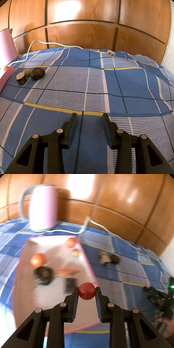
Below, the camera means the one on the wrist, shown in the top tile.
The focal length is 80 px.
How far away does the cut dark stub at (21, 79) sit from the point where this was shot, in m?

0.171 metres

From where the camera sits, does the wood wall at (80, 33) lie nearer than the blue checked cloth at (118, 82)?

no

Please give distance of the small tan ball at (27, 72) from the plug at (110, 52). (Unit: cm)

30.9 centimetres

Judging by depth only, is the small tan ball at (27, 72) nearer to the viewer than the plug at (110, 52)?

yes

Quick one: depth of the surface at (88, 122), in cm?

11.4 centimetres

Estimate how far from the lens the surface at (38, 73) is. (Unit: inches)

7.4 inches

